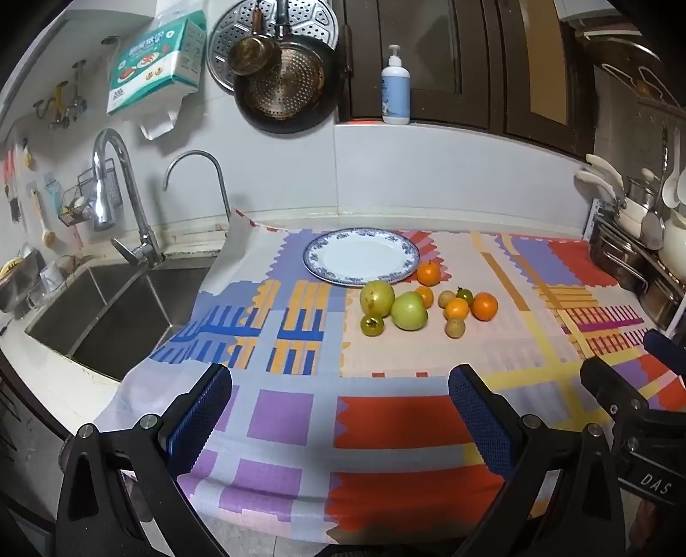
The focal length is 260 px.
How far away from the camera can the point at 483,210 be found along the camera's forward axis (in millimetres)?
540

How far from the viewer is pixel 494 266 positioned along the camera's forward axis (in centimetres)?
46.1

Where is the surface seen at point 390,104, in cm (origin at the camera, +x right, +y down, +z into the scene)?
(10.3, -38.2, 43.3)

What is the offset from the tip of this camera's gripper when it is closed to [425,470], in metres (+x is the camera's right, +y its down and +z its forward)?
(0.077, 0.127, 0.058)

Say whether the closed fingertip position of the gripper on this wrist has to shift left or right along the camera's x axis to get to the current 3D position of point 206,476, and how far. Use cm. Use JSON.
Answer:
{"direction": "left", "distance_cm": 12.8}

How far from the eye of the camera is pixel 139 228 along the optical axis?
515 millimetres

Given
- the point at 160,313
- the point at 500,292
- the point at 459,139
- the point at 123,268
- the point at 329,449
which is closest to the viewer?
the point at 329,449

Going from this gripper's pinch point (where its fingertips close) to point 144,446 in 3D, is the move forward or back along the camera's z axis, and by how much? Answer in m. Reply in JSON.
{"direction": "back", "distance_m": 0.081}

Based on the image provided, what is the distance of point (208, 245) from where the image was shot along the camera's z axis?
60.9 cm

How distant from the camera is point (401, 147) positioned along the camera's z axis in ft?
1.575

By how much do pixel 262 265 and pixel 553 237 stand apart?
2.422 feet

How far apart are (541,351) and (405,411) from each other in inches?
8.69

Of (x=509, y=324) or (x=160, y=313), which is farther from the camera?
(x=160, y=313)

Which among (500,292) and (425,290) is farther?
(500,292)

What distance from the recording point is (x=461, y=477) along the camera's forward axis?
17.6 cm

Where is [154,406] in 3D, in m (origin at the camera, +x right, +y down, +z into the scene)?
(-0.226, 0.142, 0.240)

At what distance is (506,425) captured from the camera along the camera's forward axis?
6.2 centimetres

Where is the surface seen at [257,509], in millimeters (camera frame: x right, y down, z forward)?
(-69, 184, 156)

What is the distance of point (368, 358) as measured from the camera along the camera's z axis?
0.304 meters

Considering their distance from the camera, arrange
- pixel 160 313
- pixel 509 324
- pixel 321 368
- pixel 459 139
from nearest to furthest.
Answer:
1. pixel 321 368
2. pixel 509 324
3. pixel 459 139
4. pixel 160 313

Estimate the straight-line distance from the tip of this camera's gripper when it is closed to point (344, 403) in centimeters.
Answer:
15.0

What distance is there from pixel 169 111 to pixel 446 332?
0.675 meters

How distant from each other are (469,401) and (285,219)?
569 millimetres

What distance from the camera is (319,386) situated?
27.5 cm

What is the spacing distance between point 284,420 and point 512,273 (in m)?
0.473

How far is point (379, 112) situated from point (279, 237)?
0.372 metres

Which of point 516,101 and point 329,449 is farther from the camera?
point 516,101
